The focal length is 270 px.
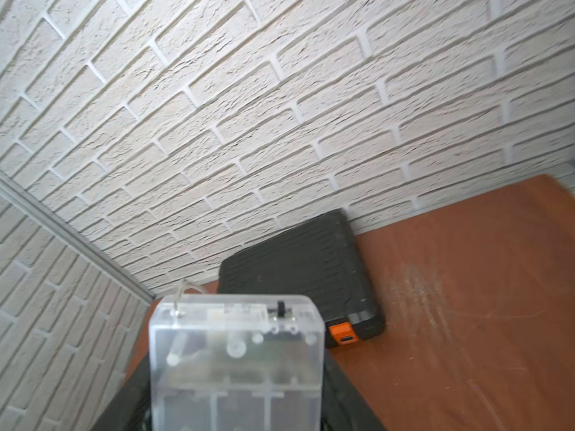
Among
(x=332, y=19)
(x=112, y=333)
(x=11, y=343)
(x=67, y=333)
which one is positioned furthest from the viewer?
(x=112, y=333)

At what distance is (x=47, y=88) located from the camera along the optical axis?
0.48 metres

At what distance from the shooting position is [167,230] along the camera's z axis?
29.41 inches

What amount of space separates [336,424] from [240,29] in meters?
0.50

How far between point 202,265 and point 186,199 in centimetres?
25.3

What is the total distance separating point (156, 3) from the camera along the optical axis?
0.41 m

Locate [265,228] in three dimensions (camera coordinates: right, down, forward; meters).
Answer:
(-0.067, 0.032, 0.733)

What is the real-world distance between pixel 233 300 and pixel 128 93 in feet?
1.87

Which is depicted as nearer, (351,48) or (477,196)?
(351,48)

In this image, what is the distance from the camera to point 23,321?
596 millimetres

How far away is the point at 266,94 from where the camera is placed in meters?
0.51

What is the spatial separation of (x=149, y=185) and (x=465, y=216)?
2.346 feet

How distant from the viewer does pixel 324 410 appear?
0.280 ft

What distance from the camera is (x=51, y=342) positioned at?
643 millimetres

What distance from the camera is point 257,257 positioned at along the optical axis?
720mm

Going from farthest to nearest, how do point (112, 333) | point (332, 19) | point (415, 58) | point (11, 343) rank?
point (112, 333), point (11, 343), point (415, 58), point (332, 19)

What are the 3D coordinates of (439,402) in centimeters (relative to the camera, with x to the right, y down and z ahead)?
(21.5, 25.6, 45.3)

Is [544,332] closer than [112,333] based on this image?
Yes

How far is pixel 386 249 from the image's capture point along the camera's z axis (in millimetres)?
660

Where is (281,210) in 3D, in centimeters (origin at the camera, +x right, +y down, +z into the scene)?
(-2.3, -1.2, 69.5)

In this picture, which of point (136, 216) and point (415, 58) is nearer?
point (415, 58)

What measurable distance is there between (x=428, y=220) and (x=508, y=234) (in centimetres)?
12.9

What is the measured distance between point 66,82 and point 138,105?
15.1cm
